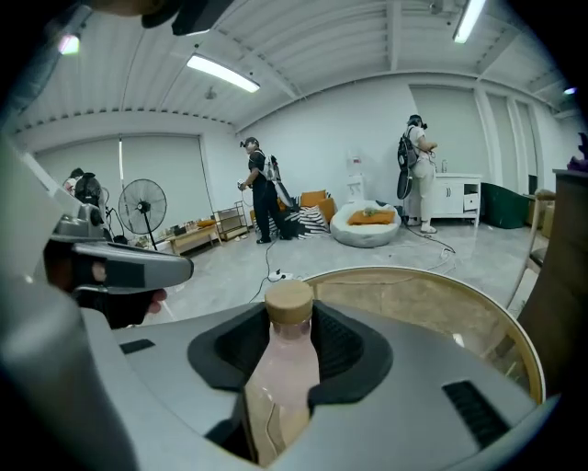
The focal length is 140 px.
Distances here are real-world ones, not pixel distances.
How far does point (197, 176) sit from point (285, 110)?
2373 mm

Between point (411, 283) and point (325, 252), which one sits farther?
point (325, 252)

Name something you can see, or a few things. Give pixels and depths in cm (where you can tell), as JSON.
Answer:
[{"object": "beanbag", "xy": [367, 229], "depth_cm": 142.4}, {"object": "pale pink bottle", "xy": [281, 368]}, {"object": "round wooden cap", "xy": [288, 299]}, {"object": "fan", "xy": [148, 207]}]

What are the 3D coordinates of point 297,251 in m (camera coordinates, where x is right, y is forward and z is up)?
(0.062, 1.713, -0.221)

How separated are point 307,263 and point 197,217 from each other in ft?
8.836

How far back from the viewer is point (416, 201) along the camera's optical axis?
5.069 ft

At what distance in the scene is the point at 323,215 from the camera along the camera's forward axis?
7.080 ft

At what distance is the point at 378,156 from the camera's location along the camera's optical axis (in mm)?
1945

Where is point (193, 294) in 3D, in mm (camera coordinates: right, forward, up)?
(-965, 1128, -597)

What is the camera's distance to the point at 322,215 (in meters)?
2.130

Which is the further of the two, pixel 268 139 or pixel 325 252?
pixel 268 139

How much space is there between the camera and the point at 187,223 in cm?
252.0

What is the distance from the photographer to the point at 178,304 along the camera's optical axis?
3.275 ft

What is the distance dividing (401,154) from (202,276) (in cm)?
308.1

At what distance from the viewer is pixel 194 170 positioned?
2532mm

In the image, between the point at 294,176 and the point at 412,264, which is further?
the point at 294,176

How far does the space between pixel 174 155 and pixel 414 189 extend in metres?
4.285

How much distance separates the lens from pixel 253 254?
1893 millimetres
